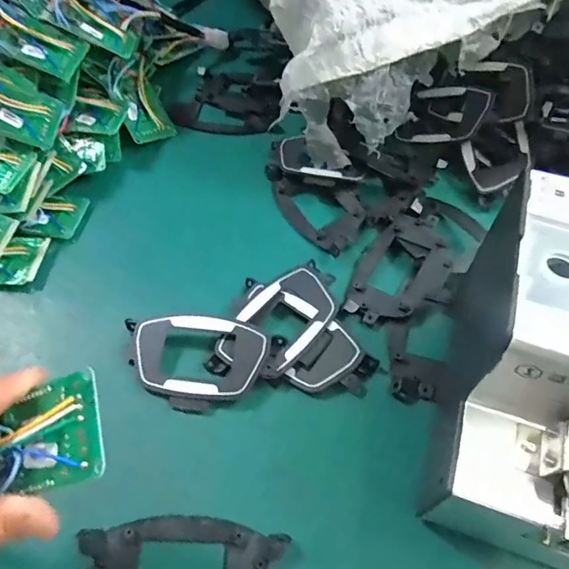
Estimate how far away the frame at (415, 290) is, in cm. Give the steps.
Edges: (344, 295), (450, 295)
Actual span ≈ 8.9 cm
Span in pixels = 450 - 344 = 106 px
Focal length ≈ 480 px
Depth = focal length * actual span / span in pixels = 480 * 8.9 / 106 = 40.3 cm
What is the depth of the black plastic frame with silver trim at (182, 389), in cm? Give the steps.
Edges: (129, 359), (265, 359)
Actual span ≈ 10.0 cm
Span in pixels = 265 - 129 = 136 px
Depth = focal length * actual span / span in pixels = 480 * 10.0 / 136 = 35.3 cm
